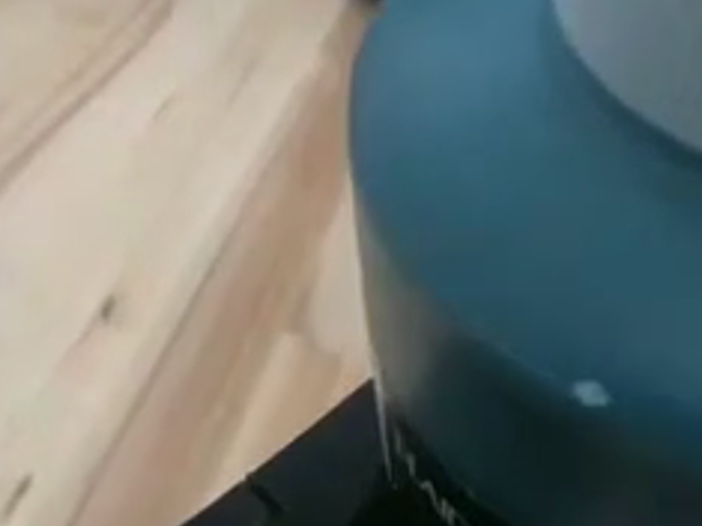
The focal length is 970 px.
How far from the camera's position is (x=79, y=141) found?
0.412 m

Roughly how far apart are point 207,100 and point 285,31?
0.297 feet

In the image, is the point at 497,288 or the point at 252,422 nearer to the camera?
the point at 497,288

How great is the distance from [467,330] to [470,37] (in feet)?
0.060

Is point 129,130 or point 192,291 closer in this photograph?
point 192,291

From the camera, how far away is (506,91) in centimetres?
5.4

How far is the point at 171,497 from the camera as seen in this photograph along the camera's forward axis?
323 mm

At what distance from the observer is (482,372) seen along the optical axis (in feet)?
0.168

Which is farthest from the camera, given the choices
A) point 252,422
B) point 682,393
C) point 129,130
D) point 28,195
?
point 129,130

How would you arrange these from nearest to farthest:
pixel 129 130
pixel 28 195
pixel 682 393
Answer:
pixel 682 393
pixel 28 195
pixel 129 130

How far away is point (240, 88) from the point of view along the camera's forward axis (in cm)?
48.3

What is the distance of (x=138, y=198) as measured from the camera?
0.405 m

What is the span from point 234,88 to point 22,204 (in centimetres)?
13.5

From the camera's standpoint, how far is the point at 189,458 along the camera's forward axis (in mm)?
335

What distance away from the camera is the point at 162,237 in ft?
1.300

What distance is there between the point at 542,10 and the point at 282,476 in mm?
42

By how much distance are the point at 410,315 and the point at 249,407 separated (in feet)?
1.015

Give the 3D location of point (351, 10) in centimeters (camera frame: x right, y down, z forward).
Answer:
(0.2, -15.0, 58.0)

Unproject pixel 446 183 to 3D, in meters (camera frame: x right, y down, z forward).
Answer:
(0.005, -0.004, 0.053)

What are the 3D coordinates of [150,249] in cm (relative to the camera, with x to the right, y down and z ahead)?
(-7.3, -0.6, 38.9)

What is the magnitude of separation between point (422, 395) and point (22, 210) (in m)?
0.340

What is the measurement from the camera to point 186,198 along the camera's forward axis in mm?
416

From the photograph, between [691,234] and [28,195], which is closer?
[691,234]
